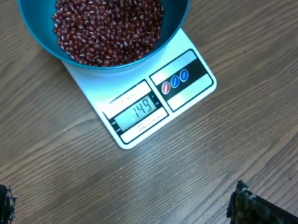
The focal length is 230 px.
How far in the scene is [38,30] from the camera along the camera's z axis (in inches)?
8.74

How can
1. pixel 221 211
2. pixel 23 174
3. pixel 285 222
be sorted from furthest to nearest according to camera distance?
1. pixel 221 211
2. pixel 23 174
3. pixel 285 222

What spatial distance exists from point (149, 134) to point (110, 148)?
0.053 m

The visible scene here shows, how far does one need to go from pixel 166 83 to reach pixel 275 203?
21.0 centimetres

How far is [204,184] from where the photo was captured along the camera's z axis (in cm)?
30.5

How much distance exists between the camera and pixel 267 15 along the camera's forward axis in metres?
0.352

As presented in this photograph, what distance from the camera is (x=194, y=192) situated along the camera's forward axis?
30.1cm

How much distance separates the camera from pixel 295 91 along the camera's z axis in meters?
0.340

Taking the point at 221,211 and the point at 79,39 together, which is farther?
the point at 221,211

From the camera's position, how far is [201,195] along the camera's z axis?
302 mm

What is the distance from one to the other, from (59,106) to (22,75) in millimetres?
66

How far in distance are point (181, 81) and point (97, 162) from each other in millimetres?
150

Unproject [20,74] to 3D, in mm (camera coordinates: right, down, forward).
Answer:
(-175, -51, 295)

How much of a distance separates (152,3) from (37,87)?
0.594 feet

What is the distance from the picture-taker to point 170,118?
29.7 cm

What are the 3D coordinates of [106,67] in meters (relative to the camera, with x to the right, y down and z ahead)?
(-0.039, -0.040, 0.206)

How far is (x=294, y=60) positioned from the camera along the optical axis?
1.136 feet

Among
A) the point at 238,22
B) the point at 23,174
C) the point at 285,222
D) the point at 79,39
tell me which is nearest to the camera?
the point at 285,222

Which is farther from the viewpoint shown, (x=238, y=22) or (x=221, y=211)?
(x=238, y=22)

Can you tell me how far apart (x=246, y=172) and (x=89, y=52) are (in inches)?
9.79

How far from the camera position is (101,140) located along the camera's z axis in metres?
0.296

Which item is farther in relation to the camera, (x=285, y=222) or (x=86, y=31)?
(x=86, y=31)

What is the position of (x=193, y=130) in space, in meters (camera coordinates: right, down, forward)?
(0.057, 0.026, 0.313)
